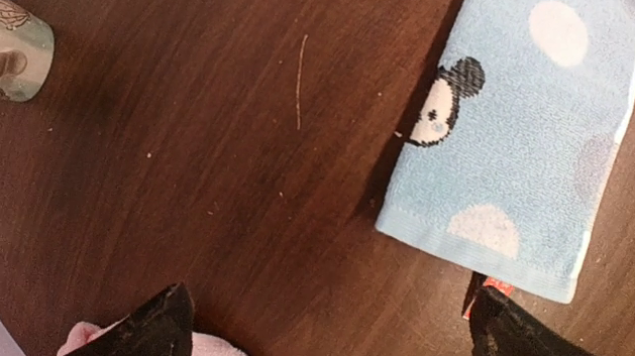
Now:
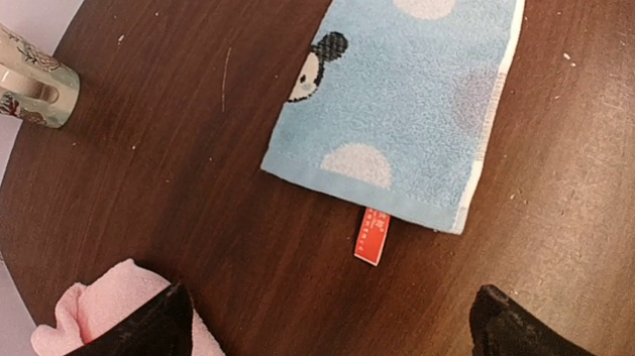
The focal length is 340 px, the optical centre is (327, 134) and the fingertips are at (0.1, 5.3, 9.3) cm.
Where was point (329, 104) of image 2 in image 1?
[462, 154]
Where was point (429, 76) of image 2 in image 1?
[559, 134]
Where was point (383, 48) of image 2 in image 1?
[520, 92]
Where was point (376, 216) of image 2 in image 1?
[497, 285]
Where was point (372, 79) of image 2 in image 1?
[506, 128]
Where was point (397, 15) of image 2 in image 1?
[535, 52]
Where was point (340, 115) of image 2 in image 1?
[471, 169]
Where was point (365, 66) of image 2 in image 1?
[502, 110]
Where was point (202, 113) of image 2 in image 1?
[263, 126]
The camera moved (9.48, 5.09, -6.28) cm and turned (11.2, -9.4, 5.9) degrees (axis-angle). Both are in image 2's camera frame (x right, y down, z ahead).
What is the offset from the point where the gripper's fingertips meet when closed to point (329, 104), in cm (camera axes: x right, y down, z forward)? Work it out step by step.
Same point in image 1: (462, 154)
Lens distortion: small
With the camera's turn undone = (462, 154) rotated by (-11.2, 9.4, -5.9) degrees = (542, 208)
Disparity in x = 542 - 329 = 213 px
Pixels from centre = 542 - 327 = 215 px
Depth = (focal length × move right - pixels from centre × move ahead) / disparity = (340 × 9.48 - 215 × (-6.28)) / 213 = (3223.2 - (-1350.2)) / 213 = 4573.4 / 213 = 21.5 cm
Right of the camera = (x - centre x) × depth / focal length = (329 - 327) × 21.5 / 340 = 0.1 cm
Down from the camera = (y - centre y) × depth / focal length = (104 - 134) × 21.5 / 340 = -1.9 cm
Offset = (right, down, depth) - fingertips = (0.1, -1.9, 21.5) - (0.1, 5.3, 9.3) = (0.0, -7.2, 12.2) cm
Between the fingers? no
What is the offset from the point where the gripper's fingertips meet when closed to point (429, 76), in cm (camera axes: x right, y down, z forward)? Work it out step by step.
Same point in image 1: (559, 134)
Lens distortion: too large to triangulate
Depth ≈ 19.5 cm
Right of the camera ≈ 6.1 cm
Down from the camera ≈ -3.5 cm
Offset = (right, down, depth) - fingertips = (6.1, -3.5, 19.5) - (0.1, 5.3, 9.3) = (6.0, -8.8, 10.2) cm
Between the fingers? no
